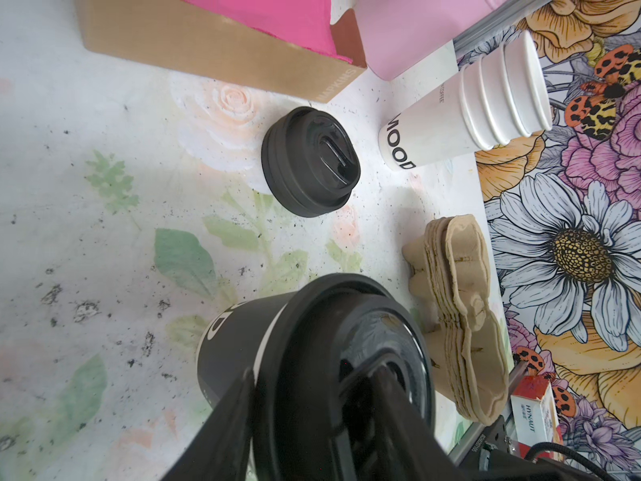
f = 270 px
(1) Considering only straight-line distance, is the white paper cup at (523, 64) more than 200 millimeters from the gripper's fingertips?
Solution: yes
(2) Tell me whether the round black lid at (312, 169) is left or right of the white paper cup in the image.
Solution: left
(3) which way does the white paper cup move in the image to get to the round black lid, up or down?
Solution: down
